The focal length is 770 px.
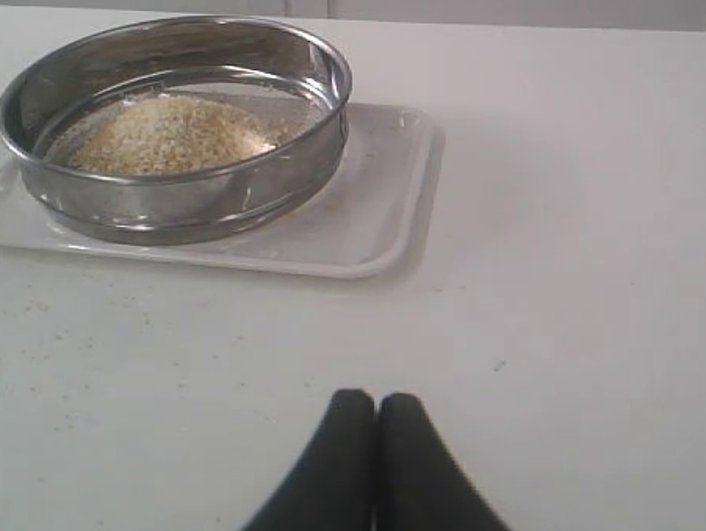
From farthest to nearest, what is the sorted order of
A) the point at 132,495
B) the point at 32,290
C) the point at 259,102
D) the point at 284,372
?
the point at 259,102 → the point at 32,290 → the point at 284,372 → the point at 132,495

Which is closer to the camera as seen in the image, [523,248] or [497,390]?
[497,390]

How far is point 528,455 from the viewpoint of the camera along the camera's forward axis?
0.326 m

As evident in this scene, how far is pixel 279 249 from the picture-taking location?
439 millimetres

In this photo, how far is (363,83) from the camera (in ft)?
1.988

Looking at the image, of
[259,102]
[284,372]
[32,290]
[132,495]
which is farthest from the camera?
[259,102]

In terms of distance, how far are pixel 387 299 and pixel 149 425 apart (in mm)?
133

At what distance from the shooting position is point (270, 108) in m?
0.556

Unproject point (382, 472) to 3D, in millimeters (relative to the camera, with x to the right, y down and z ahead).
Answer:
(4, 25, 95)

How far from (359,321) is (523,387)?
8.9 centimetres

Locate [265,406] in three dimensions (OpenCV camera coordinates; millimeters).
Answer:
(-40, 64, 354)

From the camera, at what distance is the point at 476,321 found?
15.35 inches

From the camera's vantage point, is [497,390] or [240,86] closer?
[497,390]

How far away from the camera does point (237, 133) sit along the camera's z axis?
19.62 inches

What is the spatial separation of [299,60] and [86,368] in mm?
275

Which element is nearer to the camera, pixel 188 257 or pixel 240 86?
pixel 188 257

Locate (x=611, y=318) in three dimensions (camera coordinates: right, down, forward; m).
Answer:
(0.130, 0.027, 0.386)

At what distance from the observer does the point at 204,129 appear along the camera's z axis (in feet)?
1.597

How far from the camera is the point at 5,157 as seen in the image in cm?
53.2

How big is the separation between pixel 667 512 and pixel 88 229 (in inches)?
13.02

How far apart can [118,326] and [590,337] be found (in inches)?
9.35

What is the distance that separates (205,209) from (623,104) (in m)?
0.322

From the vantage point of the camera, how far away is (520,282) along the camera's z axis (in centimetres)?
41.2
